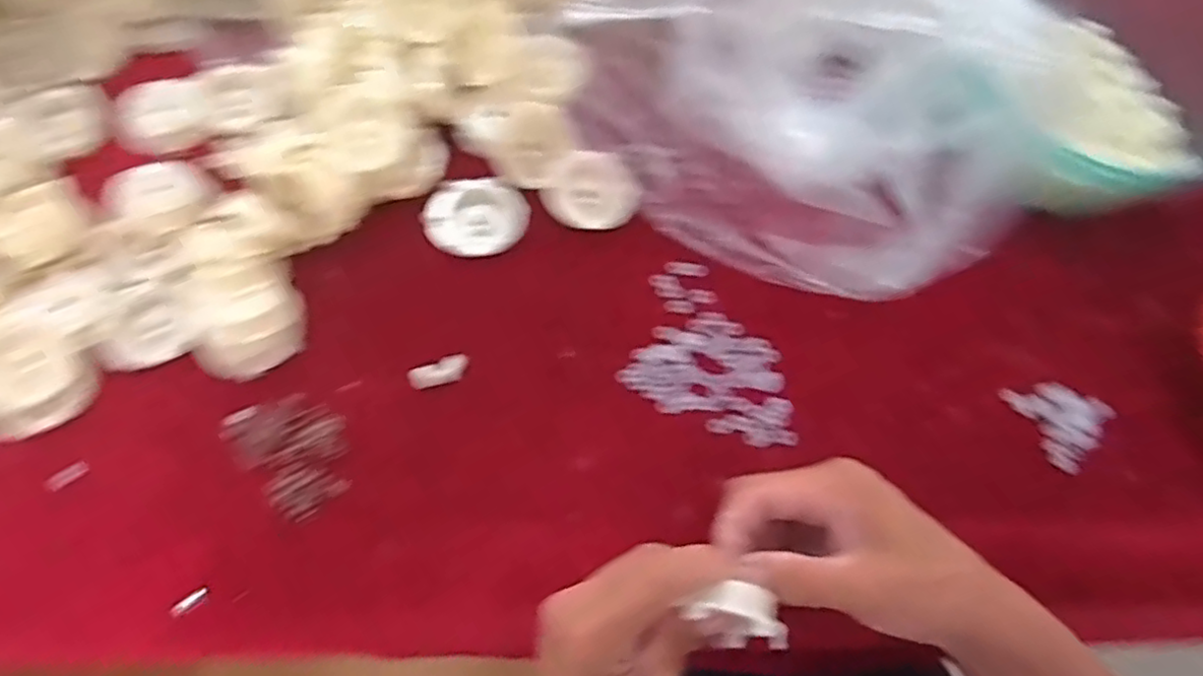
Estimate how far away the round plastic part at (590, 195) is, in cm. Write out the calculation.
Edges: (539, 191), (642, 190)
Real span ≈ 7.4 cm
Span in the image = √((642 − 539)² + (191 − 190)²) = 103 px
Focal length ≈ 680 px
Depth = focal length × real span ÷ span in the image = 680 × 7.4 ÷ 103 = 48.9 cm
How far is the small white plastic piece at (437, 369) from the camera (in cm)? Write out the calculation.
Edges: (406, 378), (469, 361)
Real span ≈ 4.3 cm
Span in the image = √((469 − 406)² + (378 − 361)²) = 65 px
Depth = focal length × real span ÷ span in the image = 680 × 4.3 ÷ 65 = 45.0 cm
